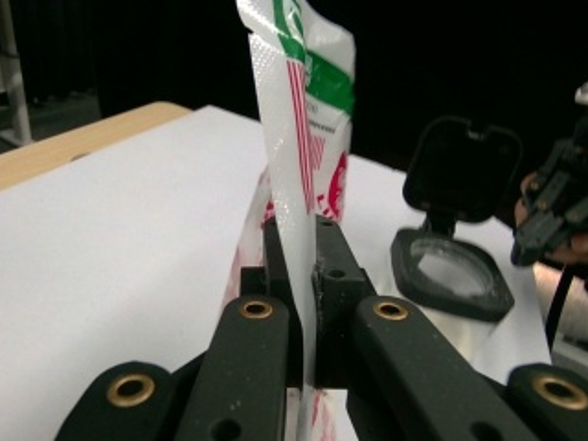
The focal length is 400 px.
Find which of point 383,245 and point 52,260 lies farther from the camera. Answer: point 383,245
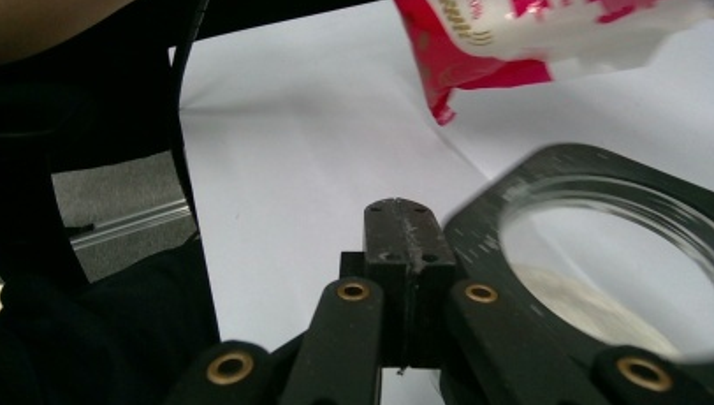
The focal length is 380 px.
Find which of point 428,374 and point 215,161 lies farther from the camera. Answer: point 215,161
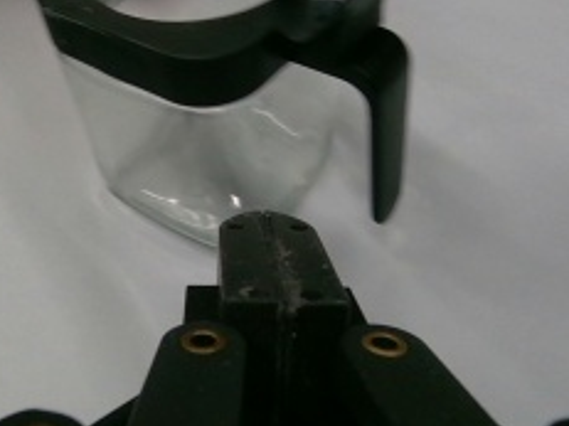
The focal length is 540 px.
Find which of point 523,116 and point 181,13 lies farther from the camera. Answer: point 181,13
